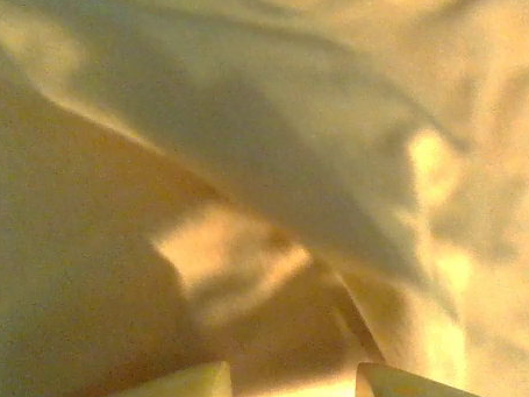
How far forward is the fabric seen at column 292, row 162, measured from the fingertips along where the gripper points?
2.3 cm
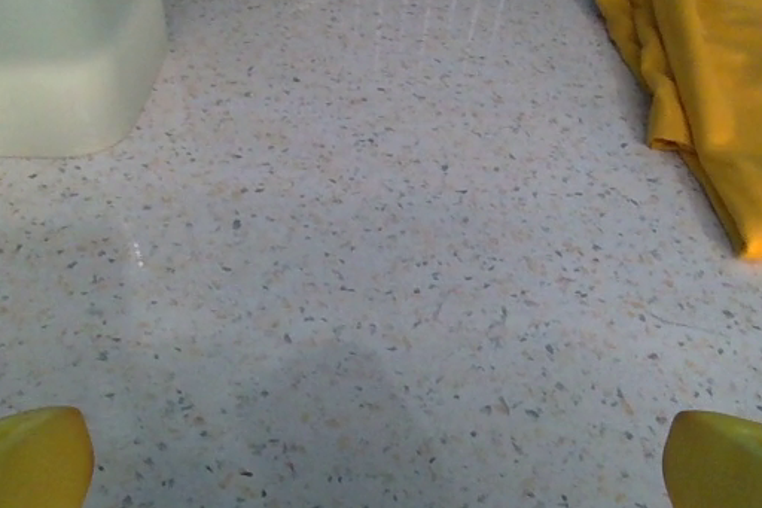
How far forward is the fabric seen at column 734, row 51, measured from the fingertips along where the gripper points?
24.9 cm
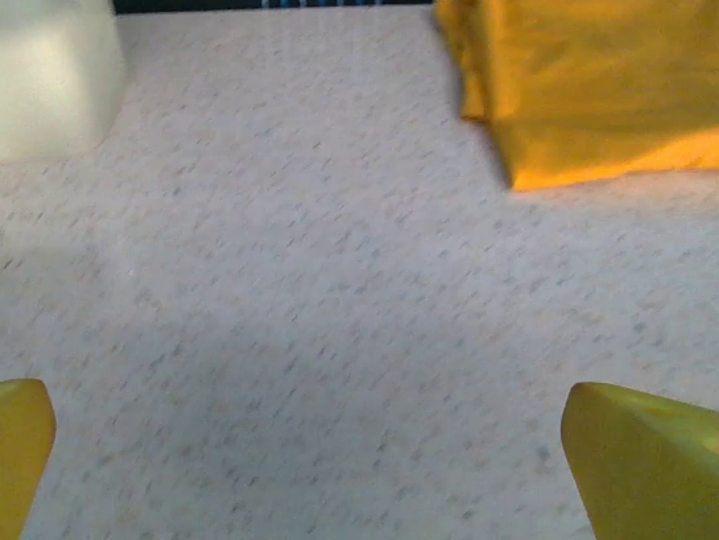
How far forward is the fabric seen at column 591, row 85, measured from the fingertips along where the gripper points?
28.7 cm
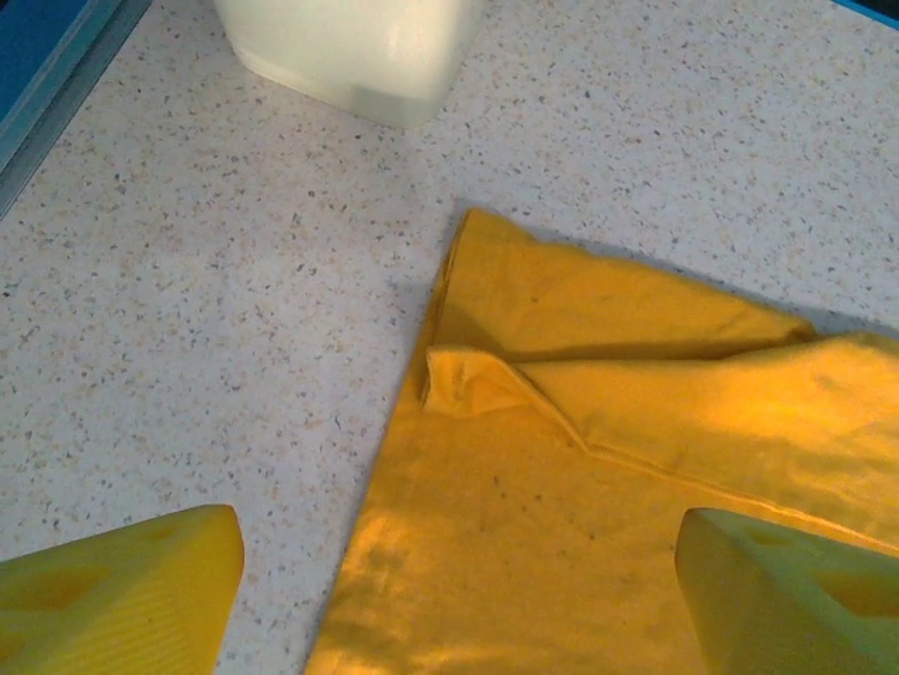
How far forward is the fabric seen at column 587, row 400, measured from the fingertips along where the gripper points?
15.1 cm
